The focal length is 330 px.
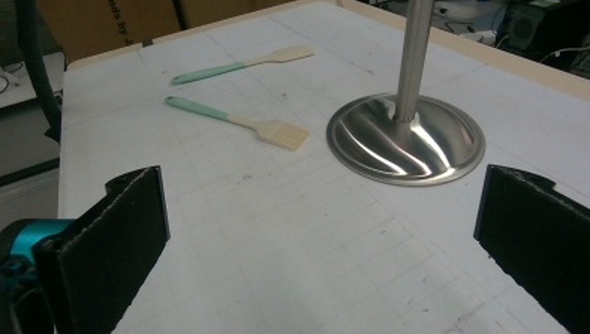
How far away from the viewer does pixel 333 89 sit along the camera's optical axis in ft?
1.317

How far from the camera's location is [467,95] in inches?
14.37

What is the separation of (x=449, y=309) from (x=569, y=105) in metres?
0.275

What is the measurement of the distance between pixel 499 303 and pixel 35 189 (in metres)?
1.547

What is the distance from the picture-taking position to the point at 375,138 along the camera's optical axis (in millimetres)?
312

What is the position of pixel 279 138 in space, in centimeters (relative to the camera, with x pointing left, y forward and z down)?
(1.6, 32.8, -2.9)

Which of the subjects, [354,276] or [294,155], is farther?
[294,155]

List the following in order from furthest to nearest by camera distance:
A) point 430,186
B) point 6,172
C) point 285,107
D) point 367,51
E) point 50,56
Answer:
1. point 50,56
2. point 6,172
3. point 367,51
4. point 285,107
5. point 430,186

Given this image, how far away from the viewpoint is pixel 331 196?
0.271 m

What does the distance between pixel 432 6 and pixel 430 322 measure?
219 millimetres

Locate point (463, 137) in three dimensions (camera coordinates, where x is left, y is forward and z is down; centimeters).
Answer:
(-15.6, 30.5, -2.8)

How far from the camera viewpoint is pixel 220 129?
358 millimetres

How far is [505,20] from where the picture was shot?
1.416 meters

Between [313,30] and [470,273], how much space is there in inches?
18.17

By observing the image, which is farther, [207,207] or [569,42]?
[569,42]

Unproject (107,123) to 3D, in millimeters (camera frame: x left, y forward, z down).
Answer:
(229, 389, -53)

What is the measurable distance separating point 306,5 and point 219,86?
1.105 feet

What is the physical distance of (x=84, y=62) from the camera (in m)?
0.546

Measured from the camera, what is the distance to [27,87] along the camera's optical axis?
1.788 m

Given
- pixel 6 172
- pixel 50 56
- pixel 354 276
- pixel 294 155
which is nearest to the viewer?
pixel 354 276

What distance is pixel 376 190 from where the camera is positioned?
0.272 metres

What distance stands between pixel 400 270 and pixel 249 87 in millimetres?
297

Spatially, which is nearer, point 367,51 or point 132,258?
point 132,258
